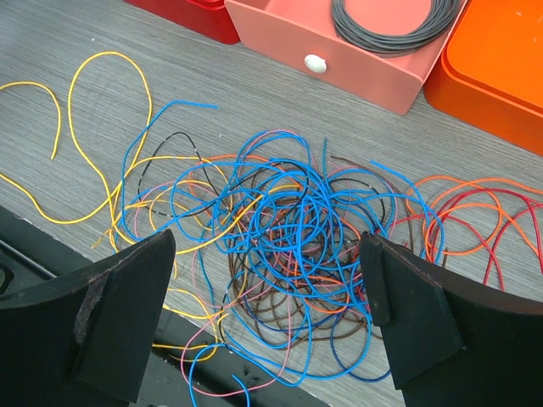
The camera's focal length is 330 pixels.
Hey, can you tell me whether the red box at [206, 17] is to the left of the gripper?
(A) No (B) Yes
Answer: B
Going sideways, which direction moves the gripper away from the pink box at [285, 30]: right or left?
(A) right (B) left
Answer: B
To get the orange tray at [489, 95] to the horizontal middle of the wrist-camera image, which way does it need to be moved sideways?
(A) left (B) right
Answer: A
